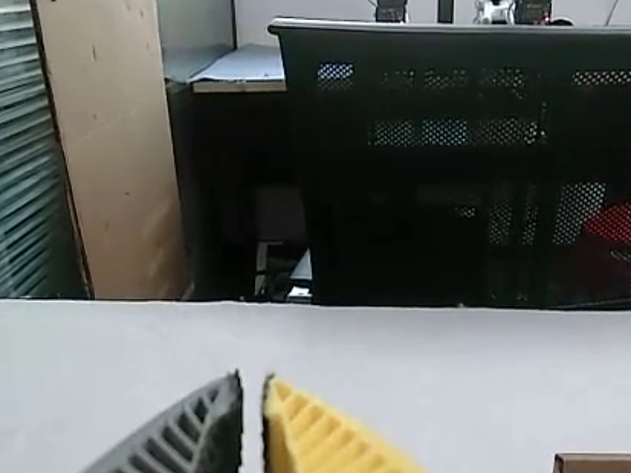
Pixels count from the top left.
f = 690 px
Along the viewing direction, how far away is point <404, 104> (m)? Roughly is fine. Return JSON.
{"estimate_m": 0.63}

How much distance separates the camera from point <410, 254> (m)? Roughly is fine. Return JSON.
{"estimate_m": 0.69}

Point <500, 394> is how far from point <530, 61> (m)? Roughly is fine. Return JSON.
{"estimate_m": 0.33}

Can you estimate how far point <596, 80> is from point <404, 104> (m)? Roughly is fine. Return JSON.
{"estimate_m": 0.16}

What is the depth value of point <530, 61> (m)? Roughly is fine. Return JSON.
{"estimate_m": 0.60}

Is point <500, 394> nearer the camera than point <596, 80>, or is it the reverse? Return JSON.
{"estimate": "point <500, 394>"}

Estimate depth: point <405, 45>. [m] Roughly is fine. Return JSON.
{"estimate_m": 0.60}

